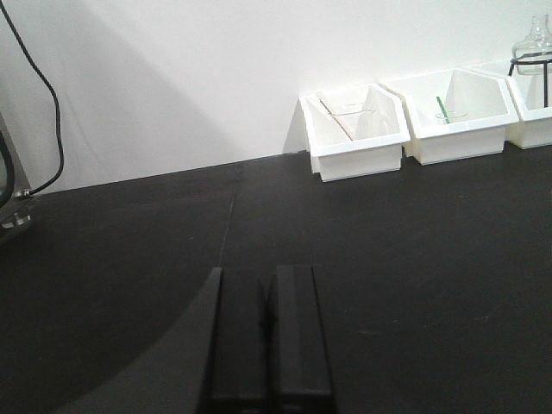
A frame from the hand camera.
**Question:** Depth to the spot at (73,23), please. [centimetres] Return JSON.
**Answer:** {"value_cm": 81.3}

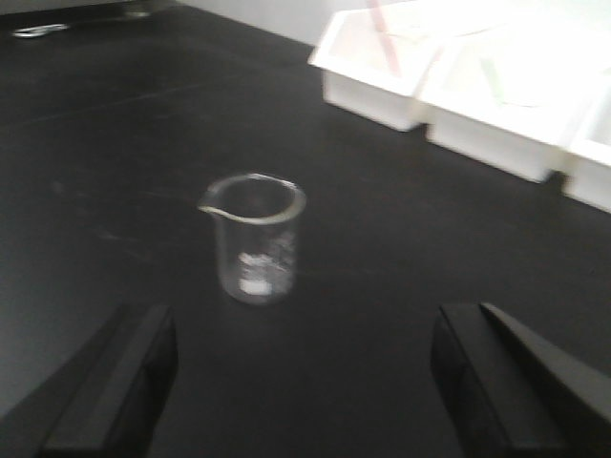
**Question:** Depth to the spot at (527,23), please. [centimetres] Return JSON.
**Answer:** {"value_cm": 63.8}

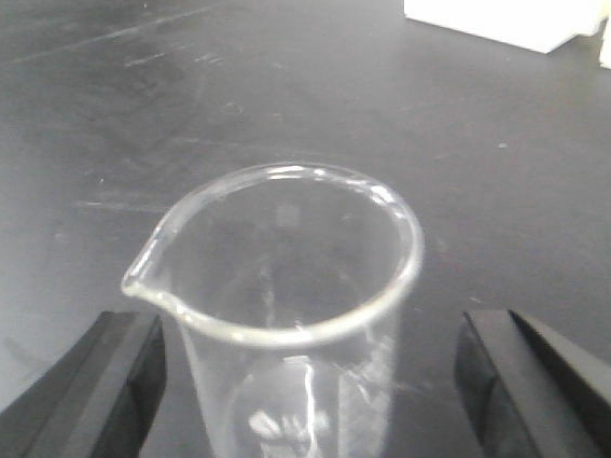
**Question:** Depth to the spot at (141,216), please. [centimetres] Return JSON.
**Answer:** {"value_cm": 23.6}

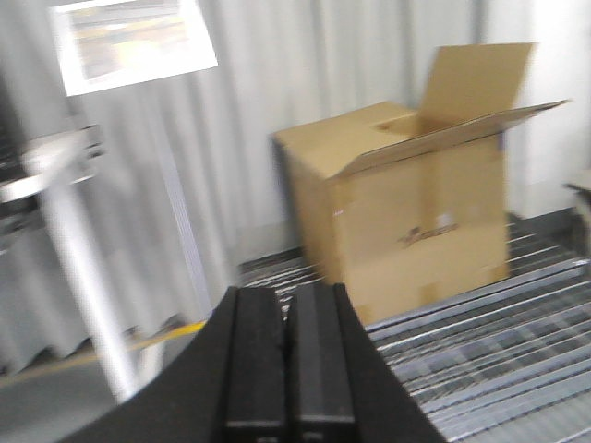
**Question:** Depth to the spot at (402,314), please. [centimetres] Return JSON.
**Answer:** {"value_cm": 126.1}

